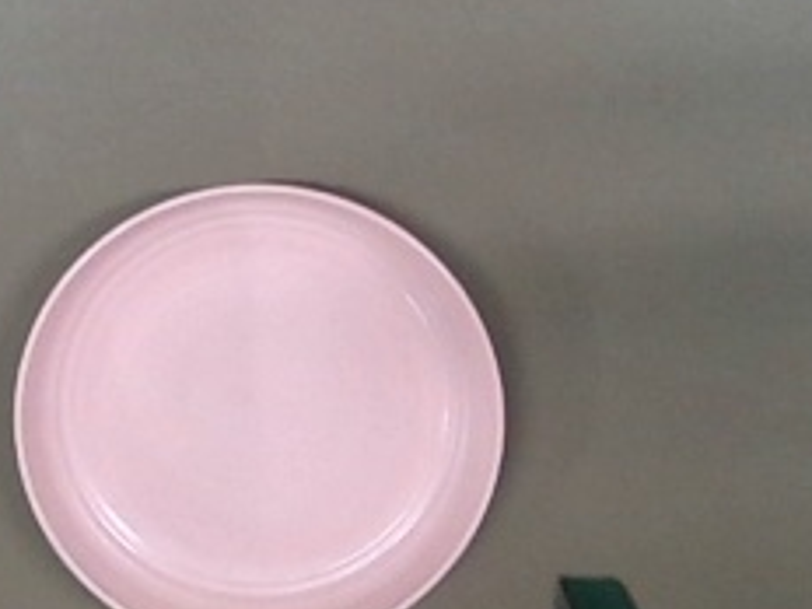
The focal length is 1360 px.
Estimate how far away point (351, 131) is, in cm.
56.1
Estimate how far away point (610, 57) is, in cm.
55.7
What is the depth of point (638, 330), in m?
0.570
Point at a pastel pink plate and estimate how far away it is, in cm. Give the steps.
Location: (257, 414)
Endpoints: (15, 421), (505, 421)
Size in the image = 505 − 15 = 490 px
Physical size ≈ 20.1 cm
Depth = focal length × physical size / size in the image = 1360 × 20.1 / 490 = 55.8 cm
